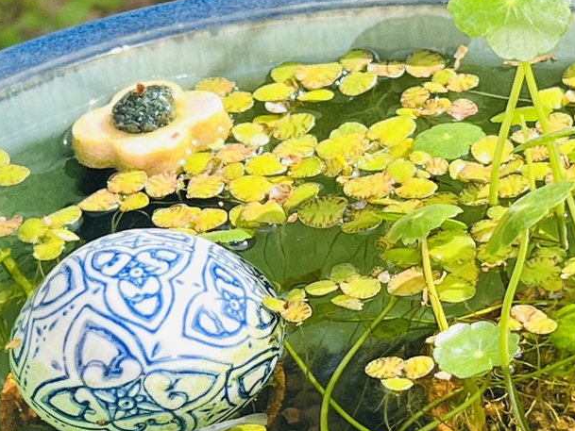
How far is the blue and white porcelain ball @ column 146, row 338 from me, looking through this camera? about 24.3 inches
